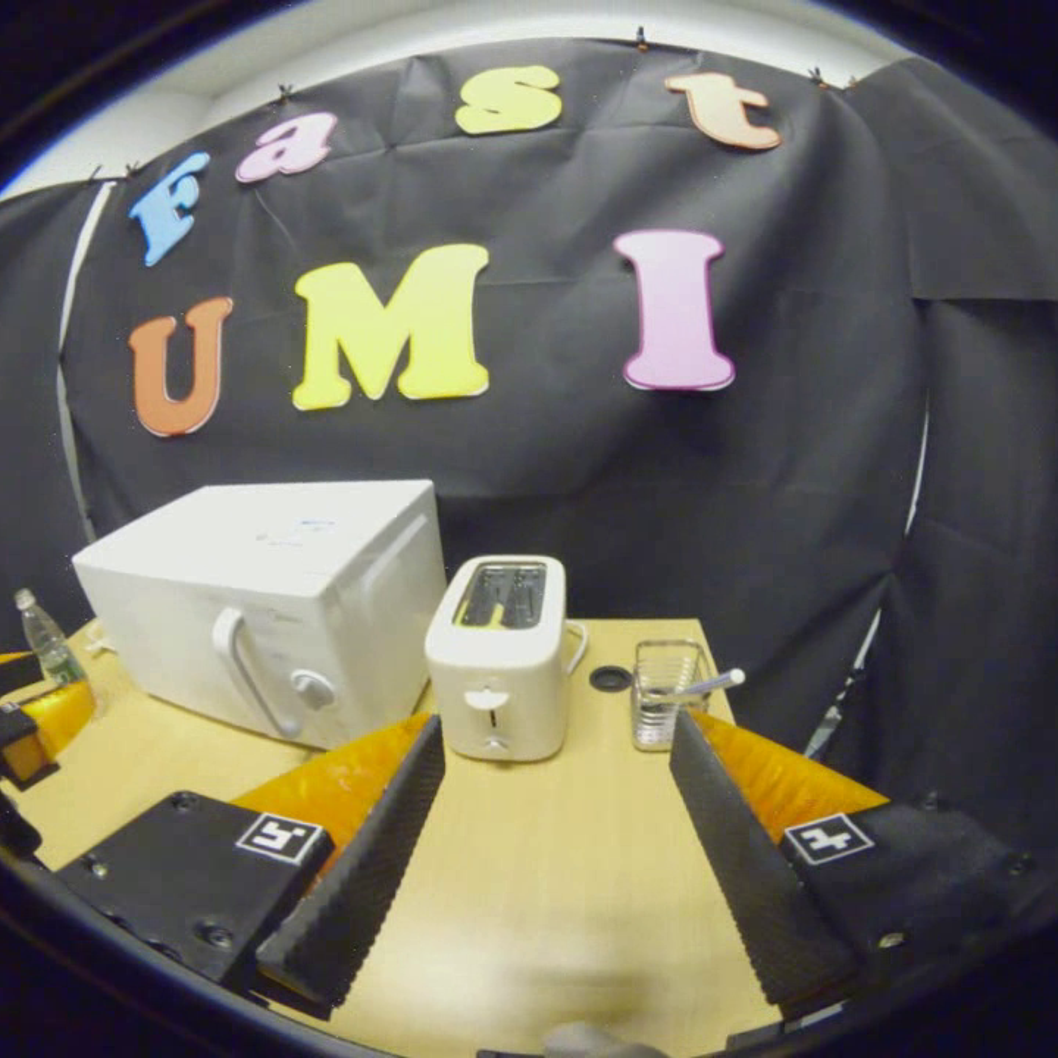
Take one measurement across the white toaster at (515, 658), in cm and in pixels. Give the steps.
Actual size: about 12.5 cm
Opposite edges: (426, 658), (565, 658)
Size in pixels = 565 - 426 = 139 px
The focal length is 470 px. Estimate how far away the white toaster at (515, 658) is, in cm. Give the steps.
Distance from the camera = focal length * actual size / size in pixels = 470 * 12.5 / 139 = 42.3 cm
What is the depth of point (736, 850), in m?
0.075
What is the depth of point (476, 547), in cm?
80.4
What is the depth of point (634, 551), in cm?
78.2
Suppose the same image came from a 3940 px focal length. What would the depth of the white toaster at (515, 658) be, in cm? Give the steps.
Distance from the camera = focal length * actual size / size in pixels = 3940 * 12.5 / 139 = 354.3 cm
